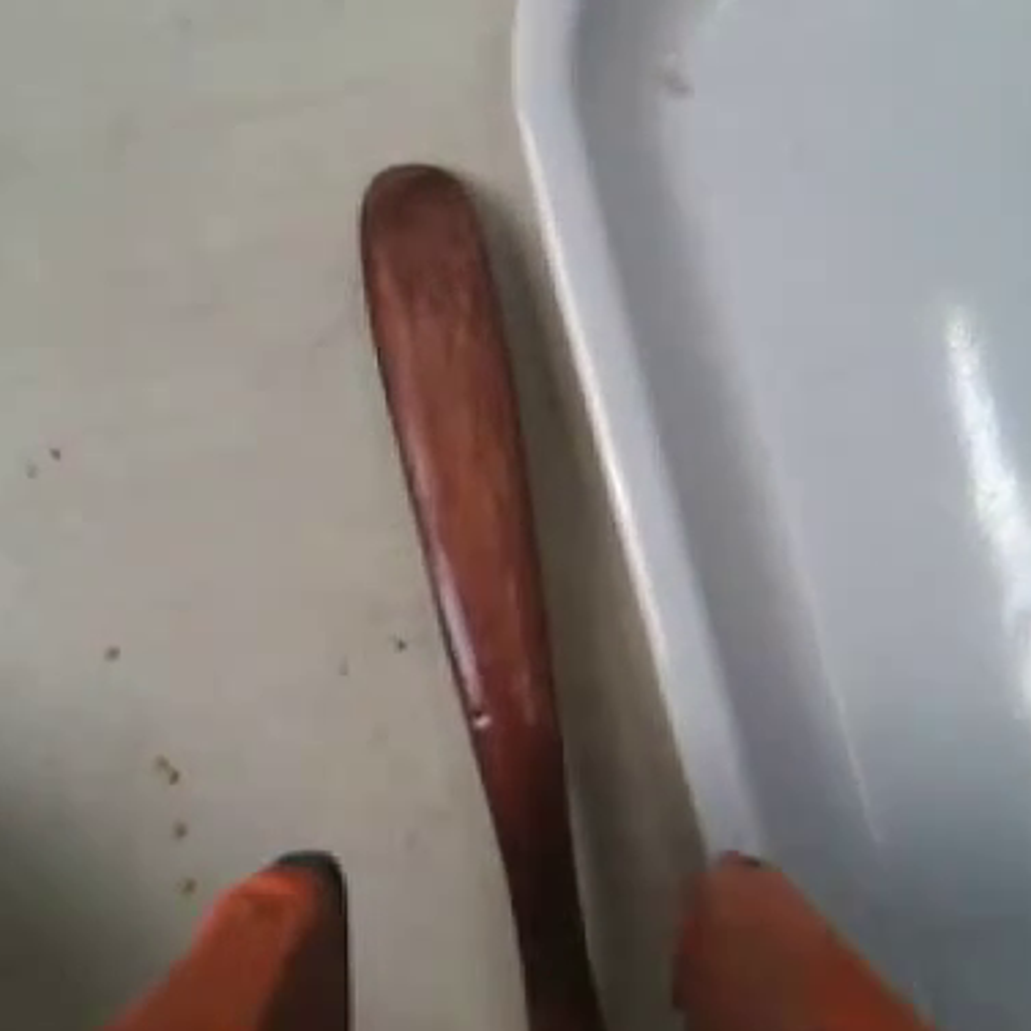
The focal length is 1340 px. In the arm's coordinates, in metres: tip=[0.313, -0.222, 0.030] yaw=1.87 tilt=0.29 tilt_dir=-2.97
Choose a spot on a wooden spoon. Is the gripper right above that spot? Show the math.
Wooden spoon: pixel (466, 515)
Spot straight below the gripper: (521, 867)
Gap right in the image ≈ -0.007 m
Gap up in the image ≈ 0.038 m
Image right, in the arm's axes = (cos(yaw), sin(yaw)) = (cos(1.87), sin(1.87)) = (-0.295, 0.956)
Image up, in the arm's axes = (-sin(yaw), cos(yaw)) = (-0.956, -0.295)
Move = gap right × image right + gap up × image up = -0.007 × (-0.295, 0.956) + 0.038 × (-0.956, -0.295) = (-0.034, -0.018) m
New position = tip + move = (0.313, -0.222) + (-0.034, -0.018) = (0.279, -0.240) m
Distance to move = √((-0.034)² + (-0.018)²) = 0.038 m
Lined up (within 0.02 m)? 0.038 ≥ 0.02, so no
